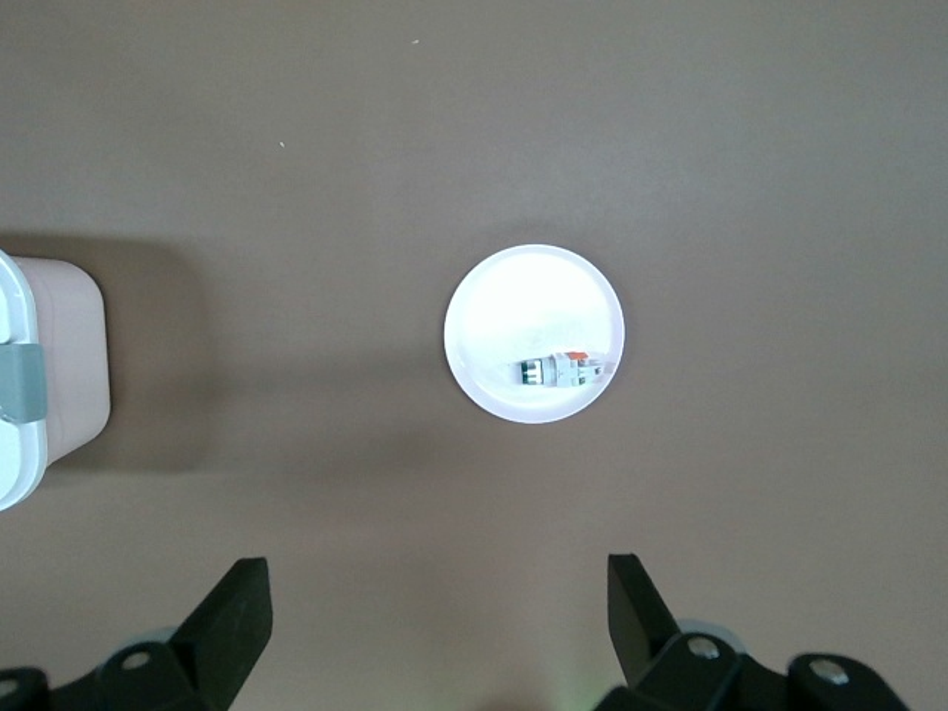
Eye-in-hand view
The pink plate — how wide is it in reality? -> approx. 7.4 in
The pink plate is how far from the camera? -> approx. 23.5 in
